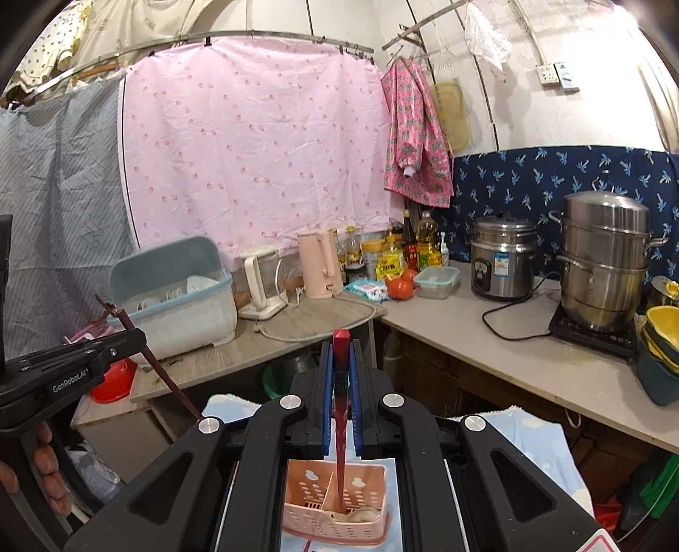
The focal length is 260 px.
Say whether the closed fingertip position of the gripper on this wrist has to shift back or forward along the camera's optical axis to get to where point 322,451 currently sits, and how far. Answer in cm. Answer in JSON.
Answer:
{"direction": "back", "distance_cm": 6.8}

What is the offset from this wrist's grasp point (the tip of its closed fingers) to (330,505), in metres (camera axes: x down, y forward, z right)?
(0.213, 0.093, -0.014)

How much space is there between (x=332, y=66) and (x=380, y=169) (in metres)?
0.580

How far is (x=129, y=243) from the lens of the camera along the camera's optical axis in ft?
2.278

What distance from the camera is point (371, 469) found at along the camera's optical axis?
228 millimetres

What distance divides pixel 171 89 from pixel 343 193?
0.872 meters

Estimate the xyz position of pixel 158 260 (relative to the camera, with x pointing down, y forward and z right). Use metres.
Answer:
(-0.080, 0.699, -0.590)

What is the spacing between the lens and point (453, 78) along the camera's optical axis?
921mm

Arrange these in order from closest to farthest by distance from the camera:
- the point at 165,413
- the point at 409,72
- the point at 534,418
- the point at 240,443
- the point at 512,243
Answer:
the point at 240,443 → the point at 534,418 → the point at 165,413 → the point at 512,243 → the point at 409,72

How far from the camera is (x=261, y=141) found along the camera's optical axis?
2.813 ft

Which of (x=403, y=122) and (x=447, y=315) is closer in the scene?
(x=447, y=315)

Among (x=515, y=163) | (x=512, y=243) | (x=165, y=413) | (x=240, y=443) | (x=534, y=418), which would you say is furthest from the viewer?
(x=515, y=163)

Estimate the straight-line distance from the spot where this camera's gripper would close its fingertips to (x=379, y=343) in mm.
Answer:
912

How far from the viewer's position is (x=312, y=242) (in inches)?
35.87

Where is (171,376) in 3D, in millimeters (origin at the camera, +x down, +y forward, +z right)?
(241, 565, -452)

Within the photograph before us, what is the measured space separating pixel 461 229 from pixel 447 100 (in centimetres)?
68.1

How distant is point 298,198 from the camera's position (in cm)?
100.1

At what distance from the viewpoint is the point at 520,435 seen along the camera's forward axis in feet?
1.025

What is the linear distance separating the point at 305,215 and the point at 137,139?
0.754 meters

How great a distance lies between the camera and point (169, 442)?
0.587m

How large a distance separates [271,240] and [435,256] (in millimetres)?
673

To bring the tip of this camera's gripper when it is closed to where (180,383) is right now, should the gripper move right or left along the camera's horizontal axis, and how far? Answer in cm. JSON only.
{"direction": "left", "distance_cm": 40.5}

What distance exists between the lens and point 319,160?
101.2cm

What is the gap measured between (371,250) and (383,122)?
664 mm

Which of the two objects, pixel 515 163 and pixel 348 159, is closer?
pixel 515 163

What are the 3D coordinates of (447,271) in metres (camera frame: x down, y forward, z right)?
(-0.055, 0.941, 0.399)

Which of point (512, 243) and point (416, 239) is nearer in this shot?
point (512, 243)
